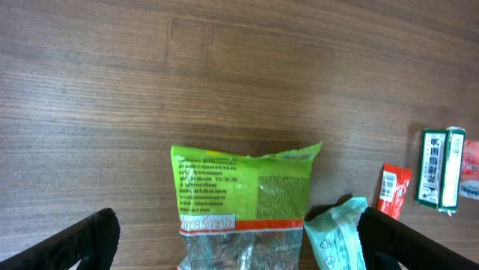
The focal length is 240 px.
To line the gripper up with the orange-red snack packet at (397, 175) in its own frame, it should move 18.6 cm to the right and 9.6 cm down.
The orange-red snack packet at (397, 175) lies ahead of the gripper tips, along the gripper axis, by 16.4 cm.
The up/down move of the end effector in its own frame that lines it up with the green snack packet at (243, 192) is 6.3 cm down.
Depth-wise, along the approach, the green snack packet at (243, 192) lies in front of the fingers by 9.4 cm.
